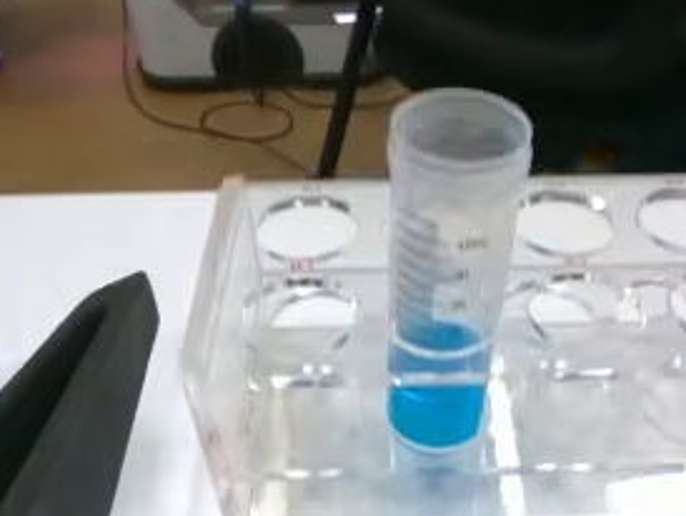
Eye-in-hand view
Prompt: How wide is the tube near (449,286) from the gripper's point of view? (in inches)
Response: Approx. 1 in

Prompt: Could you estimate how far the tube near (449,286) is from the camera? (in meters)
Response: Approx. 0.18 m

